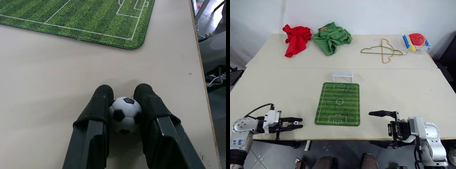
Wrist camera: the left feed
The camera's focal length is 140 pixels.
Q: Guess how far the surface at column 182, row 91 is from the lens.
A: Approximately 10.9 cm.
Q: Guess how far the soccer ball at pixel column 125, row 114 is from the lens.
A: Approximately 7.5 cm.
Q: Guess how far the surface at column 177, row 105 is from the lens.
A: Approximately 10.2 cm.
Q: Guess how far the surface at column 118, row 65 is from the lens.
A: Approximately 12.8 cm.
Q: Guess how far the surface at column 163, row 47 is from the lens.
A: Approximately 14.1 cm.
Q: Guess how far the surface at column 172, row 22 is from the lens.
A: Approximately 16.8 cm.
